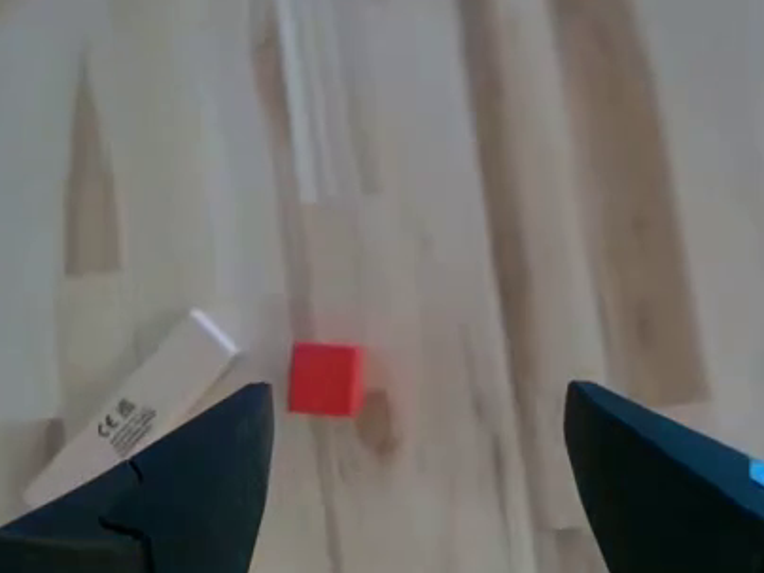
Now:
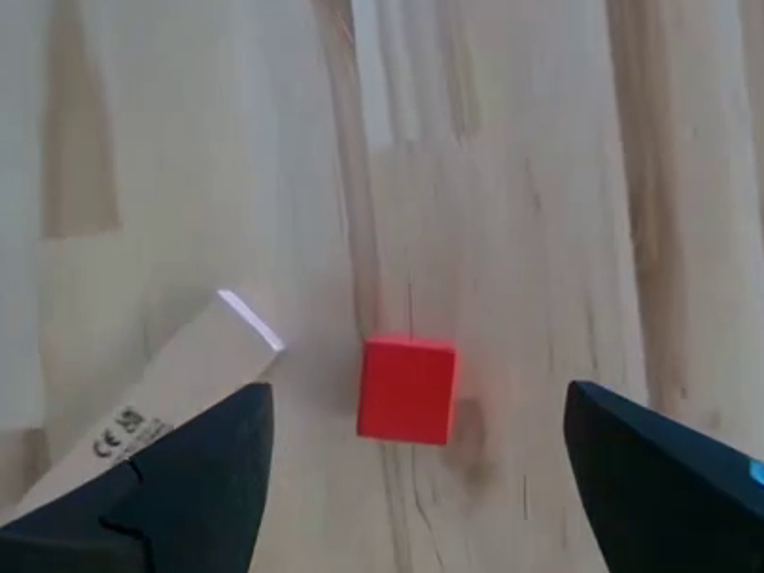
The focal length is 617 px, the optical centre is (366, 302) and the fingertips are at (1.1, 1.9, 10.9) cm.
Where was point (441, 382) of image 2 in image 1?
[347, 371]
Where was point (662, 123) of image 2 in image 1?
[514, 188]
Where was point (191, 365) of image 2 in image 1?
[170, 366]
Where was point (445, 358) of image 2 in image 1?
[348, 352]
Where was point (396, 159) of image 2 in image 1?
[321, 211]
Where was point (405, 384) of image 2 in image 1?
[324, 375]
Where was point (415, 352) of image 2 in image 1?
[329, 350]
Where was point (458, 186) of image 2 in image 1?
[366, 230]
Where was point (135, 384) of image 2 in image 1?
[129, 382]
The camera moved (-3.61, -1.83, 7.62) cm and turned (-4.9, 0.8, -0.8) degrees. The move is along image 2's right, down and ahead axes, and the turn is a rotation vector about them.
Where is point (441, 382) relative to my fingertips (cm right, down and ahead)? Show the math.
Same point in image 1: (347, 371)
Lens distortion: small
With the camera's turn undone = (347, 371) rotated by (4.9, -0.8, 0.8) degrees = (338, 318)
Shift in x = 338 - 441 = -103 px
Pixels from centre = 338 - 366 = -28 px
Depth = (focal length × move right - pixels from centre × move ahead) / shift = (617 × (-3.61) - (-28) × 7.62) / (-103) = (-2227.37 - (-213.36)) / (-103) = -2014.01 / (-103) = 19.6 cm
Right of the camera = (x - centre x) × depth / focal length = (441 - 366) × 19.6 / 617 = 2.4 cm
Down from the camera = (y - centre y) × depth / focal length = (382 - 302) × 19.6 / 617 = 2.5 cm
From the fingertips = (right, down, depth) - fingertips = (2.4, 2.5, 19.6) - (1.1, 1.9, 10.9) = (1.3, 0.6, 8.7) cm
Between the fingers? no
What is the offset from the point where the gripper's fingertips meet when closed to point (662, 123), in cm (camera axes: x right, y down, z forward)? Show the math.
Same point in image 1: (514, 188)
Lens distortion: small
With the camera's turn undone = (514, 188) rotated by (4.9, -0.8, 0.8) degrees = (510, 135)
Shift in x = 510 - 662 = -152 px
Pixels from centre = 510 - 366 = 144 px
Depth = (focal length × move right - pixels from centre × move ahead) / shift = (617 × (-3.61) - 144 × 7.62) / (-152) = (-2227.37 - 1097.28) / (-152) = -3324.65 / (-152) = 21.9 cm
Right of the camera = (x - centre x) × depth / focal length = (662 - 366) × 21.9 / 617 = 10.5 cm
Down from the camera = (y - centre y) × depth / focal length = (123 - 302) × 21.9 / 617 = -6.4 cm
From the fingertips = (right, down, depth) - fingertips = (10.5, -6.4, 21.9) - (1.1, 1.9, 10.9) = (9.4, -8.3, 11.0) cm
Between the fingers? no
